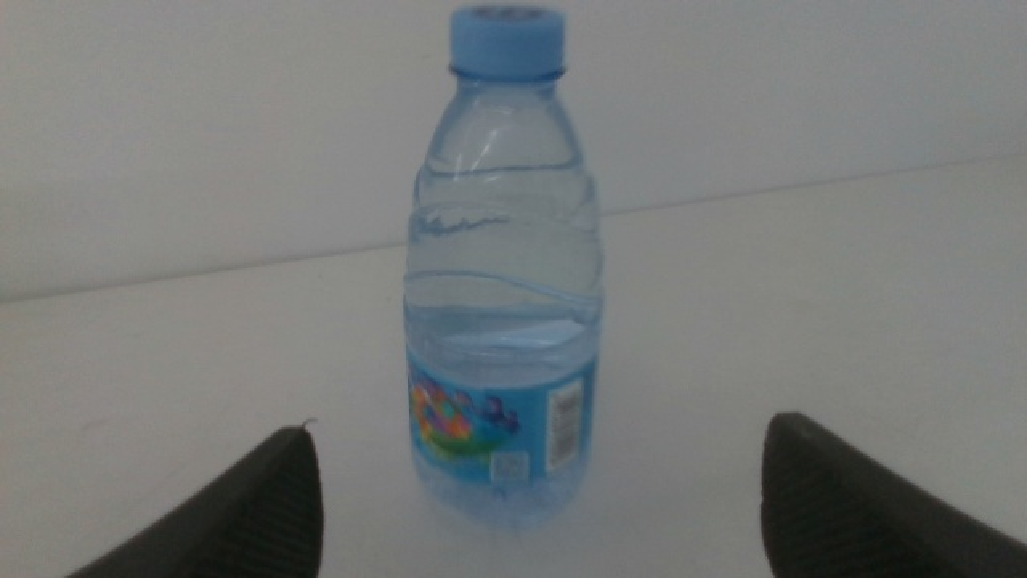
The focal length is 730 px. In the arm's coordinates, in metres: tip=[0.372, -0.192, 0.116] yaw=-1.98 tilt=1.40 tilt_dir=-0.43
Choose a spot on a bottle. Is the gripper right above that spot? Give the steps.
Bottle: pixel (498, 439)
Spot straight below the gripper: below the image
Error right in the image: about -0.002 m
Error up in the image: about 0.086 m
Image right, in the arm's axes = (cos(yaw), sin(yaw)) = (cos(-1.98), sin(-1.98)) = (-0.398, -0.917)
Image up, in the arm's axes = (-sin(yaw), cos(yaw)) = (0.917, -0.398)
Move = error right * image right + error up * image up = -0.002 * (-0.398, -0.917) + 0.086 * (0.917, -0.398) = (0.080, -0.032) m
New position = tip + move = (0.372, -0.192) + (0.080, -0.032) = (0.452, -0.224) m
Length of the move = sqrt(0.080^2 + (-0.032)^2) = 0.086 m
Lined up (within 0.02 m)? 0.086 >= 0.02, so no
